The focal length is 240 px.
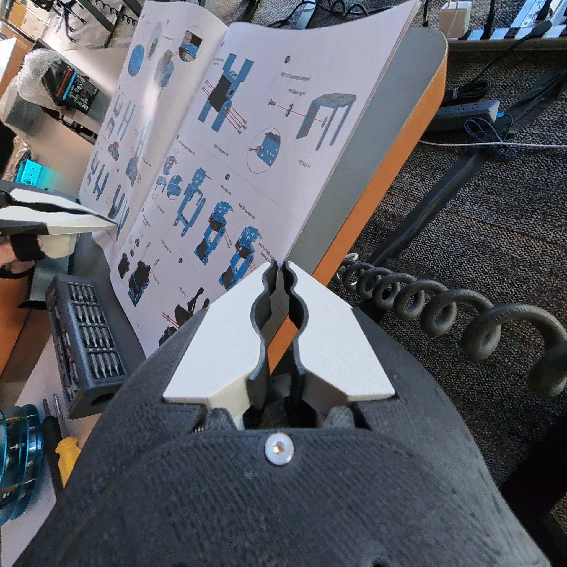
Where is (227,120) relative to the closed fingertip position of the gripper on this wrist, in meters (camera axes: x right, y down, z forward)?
(-0.046, -0.125, 0.048)

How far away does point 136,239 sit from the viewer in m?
0.264

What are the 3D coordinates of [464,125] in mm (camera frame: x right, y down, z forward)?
(549, -477, 720)

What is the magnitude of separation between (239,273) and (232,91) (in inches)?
6.21

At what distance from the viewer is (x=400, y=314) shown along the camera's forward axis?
21.3 centimetres

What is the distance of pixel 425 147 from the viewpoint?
80.9 centimetres

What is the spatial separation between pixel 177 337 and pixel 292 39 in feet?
0.719

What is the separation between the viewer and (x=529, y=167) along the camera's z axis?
0.654 meters

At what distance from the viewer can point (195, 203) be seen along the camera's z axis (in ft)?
0.704

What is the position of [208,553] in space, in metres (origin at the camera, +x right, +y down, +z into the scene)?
(-0.012, 0.043, 0.038)

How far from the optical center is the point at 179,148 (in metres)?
0.239

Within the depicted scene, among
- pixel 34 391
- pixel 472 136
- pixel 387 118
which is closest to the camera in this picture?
pixel 387 118

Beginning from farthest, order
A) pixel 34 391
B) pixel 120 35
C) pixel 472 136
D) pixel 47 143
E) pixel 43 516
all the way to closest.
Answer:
1. pixel 120 35
2. pixel 472 136
3. pixel 47 143
4. pixel 34 391
5. pixel 43 516

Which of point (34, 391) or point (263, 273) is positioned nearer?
point (263, 273)

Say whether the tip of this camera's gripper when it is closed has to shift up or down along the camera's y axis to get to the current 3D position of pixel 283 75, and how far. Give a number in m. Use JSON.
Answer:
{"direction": "up", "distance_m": 0.138}

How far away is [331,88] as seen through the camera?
149 millimetres

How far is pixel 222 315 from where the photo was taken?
0.303ft

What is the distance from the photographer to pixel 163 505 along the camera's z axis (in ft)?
0.140

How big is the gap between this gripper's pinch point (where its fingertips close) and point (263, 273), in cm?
3.7

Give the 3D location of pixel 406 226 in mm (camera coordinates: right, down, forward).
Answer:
(402, -187, 775)

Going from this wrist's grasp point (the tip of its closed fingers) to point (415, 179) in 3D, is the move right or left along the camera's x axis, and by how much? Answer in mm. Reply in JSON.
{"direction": "right", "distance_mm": 449}

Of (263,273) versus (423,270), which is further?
(423,270)

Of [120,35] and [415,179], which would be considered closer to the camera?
[415,179]

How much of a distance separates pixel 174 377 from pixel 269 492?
40mm

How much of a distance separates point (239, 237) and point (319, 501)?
16.2cm

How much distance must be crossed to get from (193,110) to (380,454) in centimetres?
29.5

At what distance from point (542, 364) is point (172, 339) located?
0.157 metres
